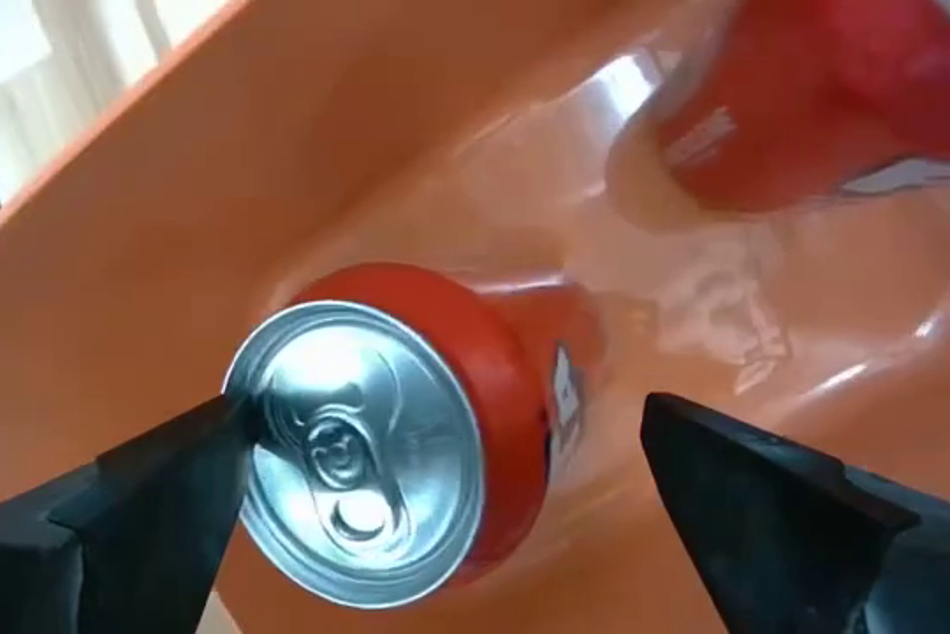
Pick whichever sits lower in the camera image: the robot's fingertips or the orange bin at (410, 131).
The robot's fingertips are lower in the camera image.
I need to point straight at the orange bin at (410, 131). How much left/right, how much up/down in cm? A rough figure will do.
Left 1 centimetre, then up 5 centimetres.
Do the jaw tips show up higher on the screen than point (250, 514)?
Yes.
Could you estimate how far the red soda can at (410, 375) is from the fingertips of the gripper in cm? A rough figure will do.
~2 centimetres.
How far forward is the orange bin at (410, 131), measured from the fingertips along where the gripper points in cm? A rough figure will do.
~11 centimetres.
